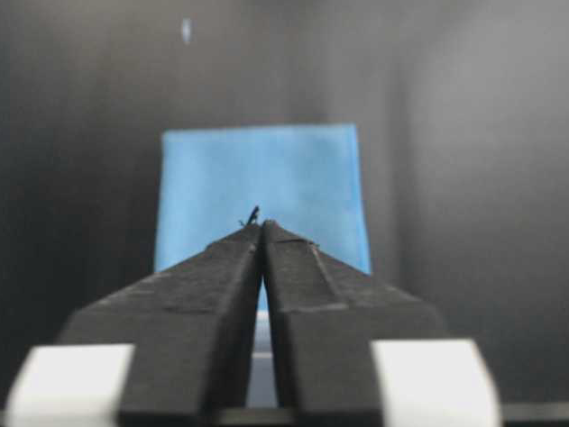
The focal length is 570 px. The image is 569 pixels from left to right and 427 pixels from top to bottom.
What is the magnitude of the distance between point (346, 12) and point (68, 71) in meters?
0.249

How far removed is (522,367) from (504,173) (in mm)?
143

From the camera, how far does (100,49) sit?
501 millimetres

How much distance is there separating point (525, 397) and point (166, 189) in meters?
0.285

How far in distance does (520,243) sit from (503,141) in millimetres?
85

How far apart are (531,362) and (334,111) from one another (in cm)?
23.1

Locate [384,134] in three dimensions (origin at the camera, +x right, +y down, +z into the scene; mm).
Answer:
(78, -61, 448)

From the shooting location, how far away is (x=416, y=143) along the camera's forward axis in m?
0.444

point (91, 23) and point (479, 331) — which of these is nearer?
point (479, 331)

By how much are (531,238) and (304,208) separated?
163 millimetres

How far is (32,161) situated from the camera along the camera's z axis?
0.450 metres

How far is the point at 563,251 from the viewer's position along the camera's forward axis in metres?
0.406

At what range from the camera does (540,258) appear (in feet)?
1.323

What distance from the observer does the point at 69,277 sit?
402 millimetres

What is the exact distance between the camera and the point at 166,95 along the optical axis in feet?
1.550

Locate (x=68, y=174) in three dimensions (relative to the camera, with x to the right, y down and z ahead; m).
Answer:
(-0.168, -0.031, 0.443)

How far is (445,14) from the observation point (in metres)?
0.508

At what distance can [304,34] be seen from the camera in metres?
0.498

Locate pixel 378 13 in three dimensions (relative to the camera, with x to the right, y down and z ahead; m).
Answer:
(0.083, -0.178, 0.510)
